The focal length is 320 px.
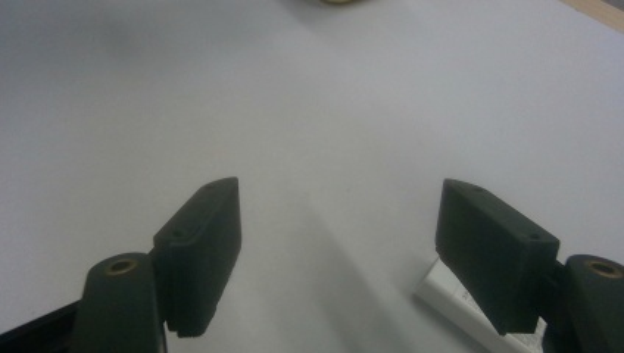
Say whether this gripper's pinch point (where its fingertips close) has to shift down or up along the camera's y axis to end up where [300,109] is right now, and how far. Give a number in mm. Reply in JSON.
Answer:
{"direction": "up", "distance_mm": 49}

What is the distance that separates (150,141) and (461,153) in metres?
0.183

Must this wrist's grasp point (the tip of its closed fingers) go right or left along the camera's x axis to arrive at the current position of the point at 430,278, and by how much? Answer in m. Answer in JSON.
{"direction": "right", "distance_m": 0.039}

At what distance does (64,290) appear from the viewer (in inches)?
5.44

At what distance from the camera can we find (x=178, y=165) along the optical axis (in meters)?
0.177

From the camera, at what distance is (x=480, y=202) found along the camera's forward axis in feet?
0.264

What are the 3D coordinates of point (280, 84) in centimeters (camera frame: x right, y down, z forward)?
(-2.1, -6.2, 21.7)

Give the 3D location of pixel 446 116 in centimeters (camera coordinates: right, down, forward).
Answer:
(8.7, -3.9, 20.7)

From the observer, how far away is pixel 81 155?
0.178 m

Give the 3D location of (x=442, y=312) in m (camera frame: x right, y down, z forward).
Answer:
(0.055, 0.057, 0.134)

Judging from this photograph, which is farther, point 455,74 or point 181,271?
point 455,74

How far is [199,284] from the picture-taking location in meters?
0.066

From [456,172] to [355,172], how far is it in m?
0.059

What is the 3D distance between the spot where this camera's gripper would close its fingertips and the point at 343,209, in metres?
0.055

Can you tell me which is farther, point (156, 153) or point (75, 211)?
point (156, 153)

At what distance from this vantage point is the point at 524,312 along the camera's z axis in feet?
0.223

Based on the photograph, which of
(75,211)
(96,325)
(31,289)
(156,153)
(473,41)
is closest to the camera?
(96,325)

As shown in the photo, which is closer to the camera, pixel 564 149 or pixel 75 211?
pixel 75 211

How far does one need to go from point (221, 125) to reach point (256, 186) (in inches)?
1.95

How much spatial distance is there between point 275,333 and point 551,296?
102 mm

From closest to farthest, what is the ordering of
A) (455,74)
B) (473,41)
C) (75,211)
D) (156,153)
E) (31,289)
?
(31,289) < (75,211) < (156,153) < (455,74) < (473,41)

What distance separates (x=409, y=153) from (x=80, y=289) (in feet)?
0.584

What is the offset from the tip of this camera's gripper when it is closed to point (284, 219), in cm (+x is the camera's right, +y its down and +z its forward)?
(-2.2, 1.5, 4.9)

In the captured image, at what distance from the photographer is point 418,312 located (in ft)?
0.458

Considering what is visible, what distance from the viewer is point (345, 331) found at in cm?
13.4

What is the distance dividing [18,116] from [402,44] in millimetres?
262

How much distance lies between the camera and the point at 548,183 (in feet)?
0.593
